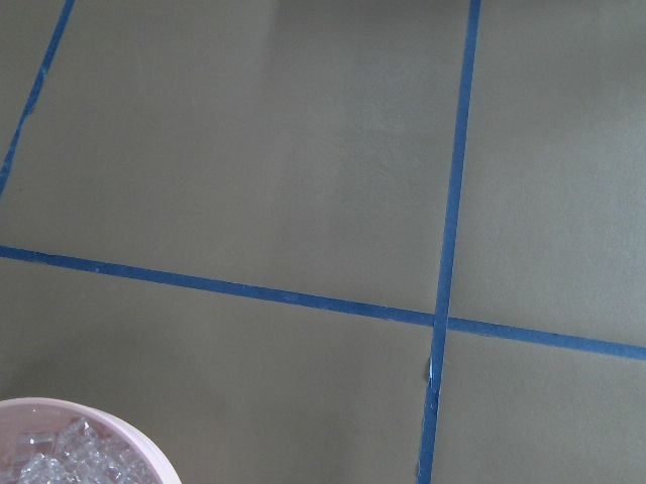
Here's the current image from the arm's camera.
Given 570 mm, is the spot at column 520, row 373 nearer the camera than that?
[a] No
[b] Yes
[b] Yes
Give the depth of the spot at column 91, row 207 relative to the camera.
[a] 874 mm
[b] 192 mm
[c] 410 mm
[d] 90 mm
[c] 410 mm
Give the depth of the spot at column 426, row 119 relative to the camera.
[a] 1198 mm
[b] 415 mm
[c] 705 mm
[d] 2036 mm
[b] 415 mm
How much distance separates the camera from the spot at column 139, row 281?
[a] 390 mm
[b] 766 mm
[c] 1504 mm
[a] 390 mm
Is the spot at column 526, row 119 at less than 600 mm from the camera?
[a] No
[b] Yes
[b] Yes
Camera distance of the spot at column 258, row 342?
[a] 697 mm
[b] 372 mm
[b] 372 mm
